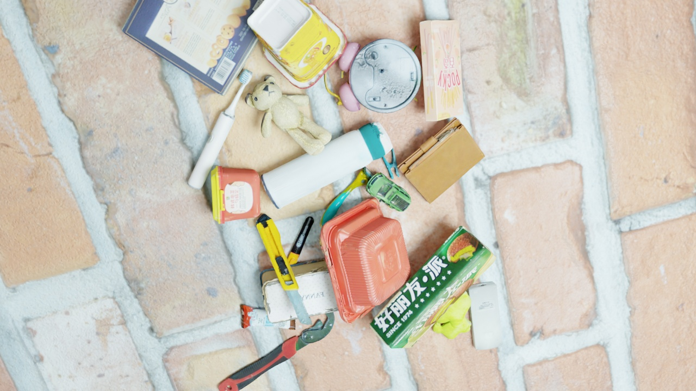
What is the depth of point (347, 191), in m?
0.87
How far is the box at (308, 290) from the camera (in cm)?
89.6
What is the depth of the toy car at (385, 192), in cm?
87.9
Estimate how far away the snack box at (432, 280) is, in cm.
88.7
